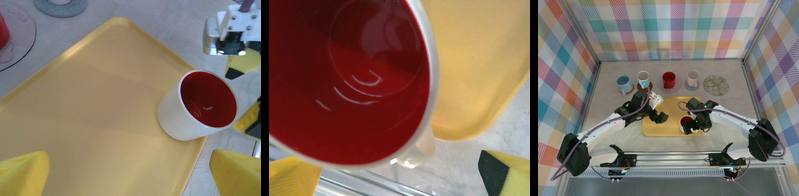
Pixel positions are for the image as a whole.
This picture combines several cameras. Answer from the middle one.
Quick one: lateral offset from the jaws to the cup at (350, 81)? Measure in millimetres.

40 mm to the left

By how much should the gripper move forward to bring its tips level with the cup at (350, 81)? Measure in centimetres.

5.7 cm

